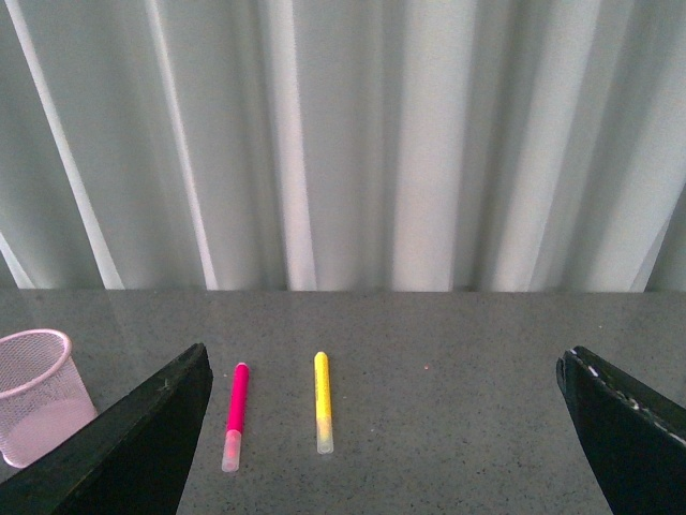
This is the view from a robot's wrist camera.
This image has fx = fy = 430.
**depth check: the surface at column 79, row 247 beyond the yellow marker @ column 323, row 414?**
yep

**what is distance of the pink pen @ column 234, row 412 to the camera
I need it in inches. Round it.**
17 inches

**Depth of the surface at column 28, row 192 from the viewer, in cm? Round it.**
61 centimetres

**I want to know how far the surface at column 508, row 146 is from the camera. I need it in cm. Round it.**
56 centimetres

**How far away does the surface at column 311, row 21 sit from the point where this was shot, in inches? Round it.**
18 inches

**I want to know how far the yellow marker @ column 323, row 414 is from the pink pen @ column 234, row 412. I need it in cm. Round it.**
9 centimetres

